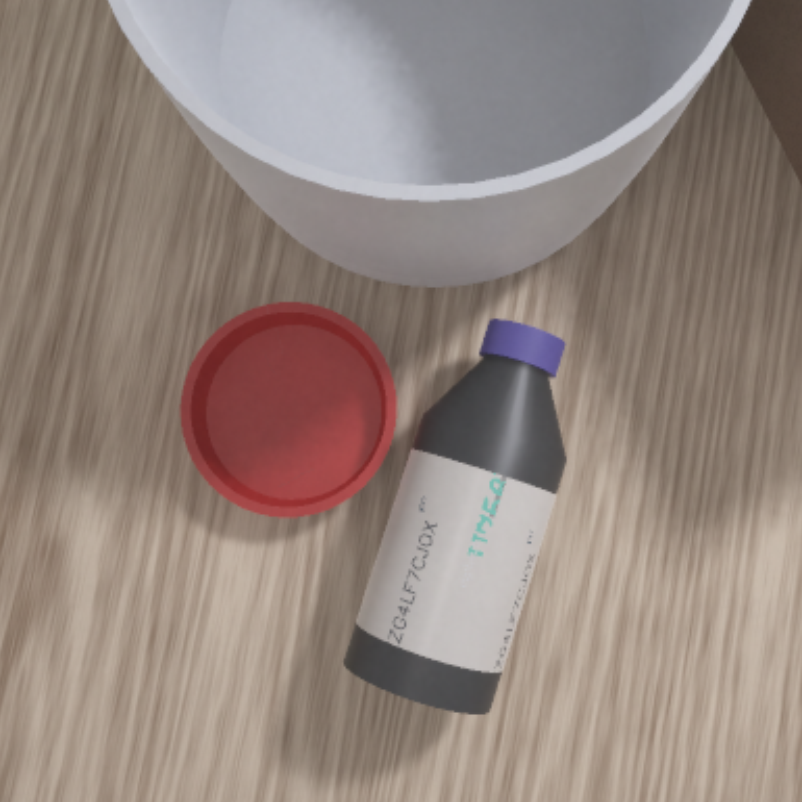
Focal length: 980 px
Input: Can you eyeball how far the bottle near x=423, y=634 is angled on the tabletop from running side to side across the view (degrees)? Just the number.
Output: 72
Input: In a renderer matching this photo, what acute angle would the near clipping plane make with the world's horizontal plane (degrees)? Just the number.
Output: 6
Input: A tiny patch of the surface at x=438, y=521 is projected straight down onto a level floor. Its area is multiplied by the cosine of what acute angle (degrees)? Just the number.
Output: 22
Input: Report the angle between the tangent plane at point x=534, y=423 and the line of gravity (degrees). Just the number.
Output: 49
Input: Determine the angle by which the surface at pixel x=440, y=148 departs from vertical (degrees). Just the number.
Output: 90
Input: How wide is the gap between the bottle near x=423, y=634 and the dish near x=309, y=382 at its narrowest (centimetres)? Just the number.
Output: 1
